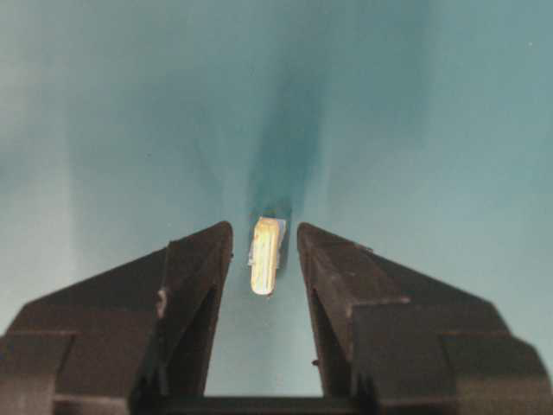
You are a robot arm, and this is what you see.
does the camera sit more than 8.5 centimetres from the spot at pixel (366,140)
Yes
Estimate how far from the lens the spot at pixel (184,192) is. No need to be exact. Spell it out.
Seventeen centimetres
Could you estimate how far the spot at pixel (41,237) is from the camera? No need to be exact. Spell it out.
Eighteen centimetres
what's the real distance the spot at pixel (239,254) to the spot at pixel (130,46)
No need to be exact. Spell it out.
Seven centimetres
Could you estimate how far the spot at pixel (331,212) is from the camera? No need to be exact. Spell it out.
Eighteen centimetres
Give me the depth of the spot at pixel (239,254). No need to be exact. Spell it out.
Eighteen centimetres
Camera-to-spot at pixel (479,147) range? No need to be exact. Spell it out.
Seventeen centimetres
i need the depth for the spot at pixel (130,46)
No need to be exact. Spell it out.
Sixteen centimetres
